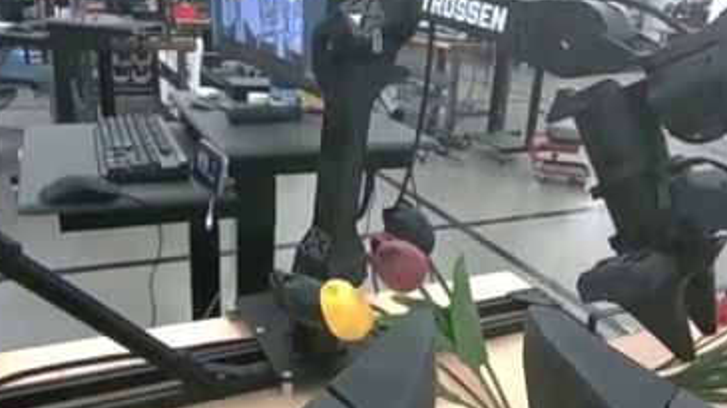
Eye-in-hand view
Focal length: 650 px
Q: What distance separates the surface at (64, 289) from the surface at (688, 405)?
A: 639 mm.
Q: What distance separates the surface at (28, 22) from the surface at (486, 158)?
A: 3225 mm.
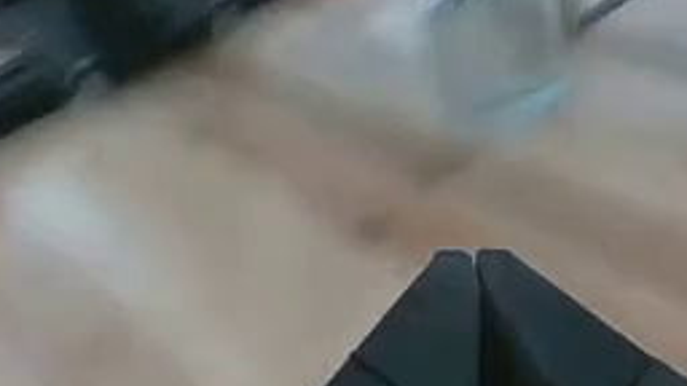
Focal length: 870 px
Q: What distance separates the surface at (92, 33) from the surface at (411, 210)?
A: 299 mm.
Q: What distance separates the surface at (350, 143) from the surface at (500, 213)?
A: 108 mm.
